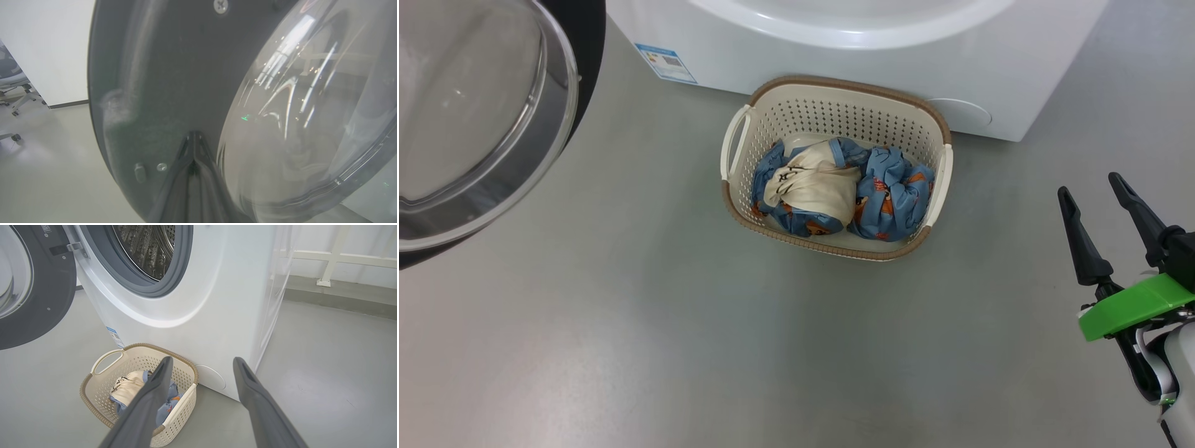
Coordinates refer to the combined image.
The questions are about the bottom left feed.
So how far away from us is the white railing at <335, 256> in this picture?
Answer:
About 72.6 centimeters.
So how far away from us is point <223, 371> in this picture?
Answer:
About 37.5 centimeters.
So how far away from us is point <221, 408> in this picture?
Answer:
About 44.1 centimeters.
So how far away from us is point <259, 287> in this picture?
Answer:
About 21.0 centimeters.
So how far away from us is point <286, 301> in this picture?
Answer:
About 85.5 centimeters.
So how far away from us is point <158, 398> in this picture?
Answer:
About 7.4 centimeters.
